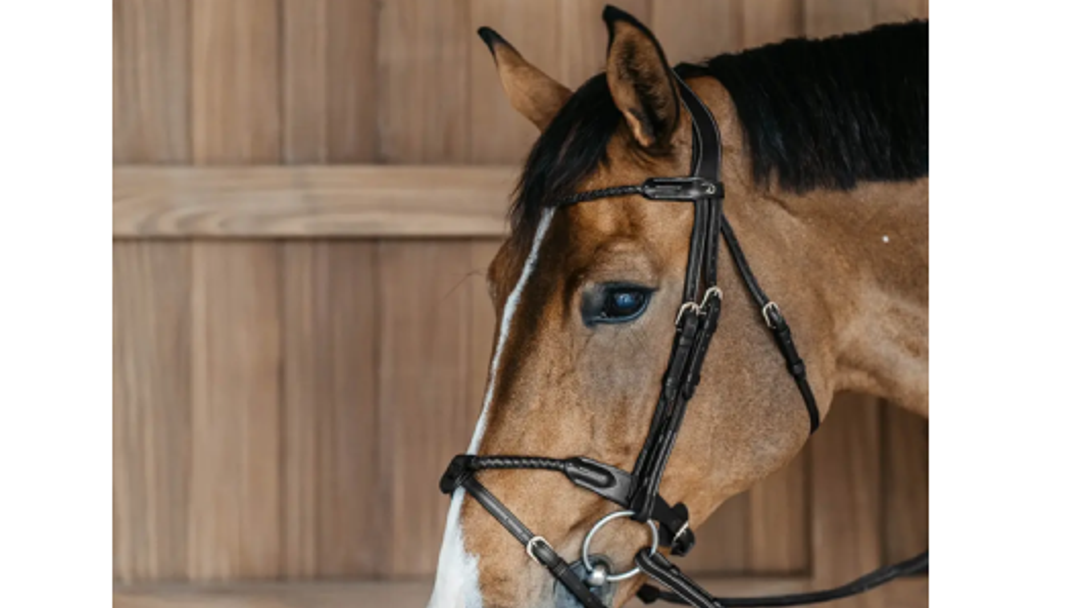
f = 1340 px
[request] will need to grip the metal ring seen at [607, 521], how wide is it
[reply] Around 7.1 centimetres across.
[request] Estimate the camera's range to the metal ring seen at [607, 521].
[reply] Looks like 112.6 centimetres.
